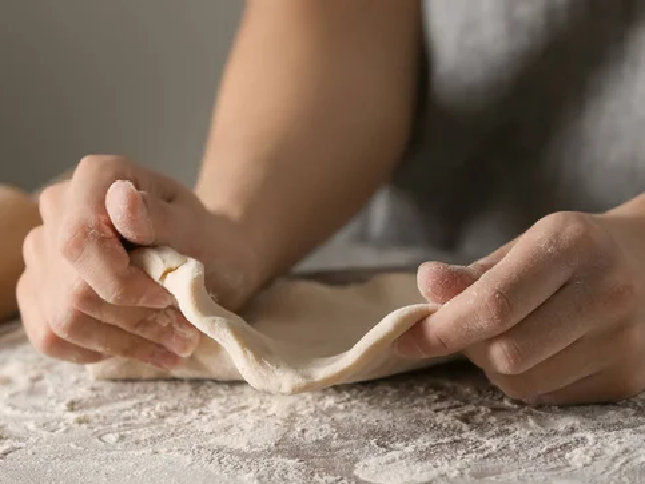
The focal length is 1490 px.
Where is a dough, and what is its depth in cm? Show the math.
Position in the image: (283, 330)
Edges: (91, 365), (427, 314)
Size in the image = √((427 - 91)² + (365 - 314)²) = 340 px
True size ≈ 17.5 cm
Distance from the camera = focal length · true size / size in the image = 1490 · 17.5 / 340 = 76.7 cm
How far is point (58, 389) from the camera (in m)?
0.807
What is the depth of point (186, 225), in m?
0.777
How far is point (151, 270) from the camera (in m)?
0.741
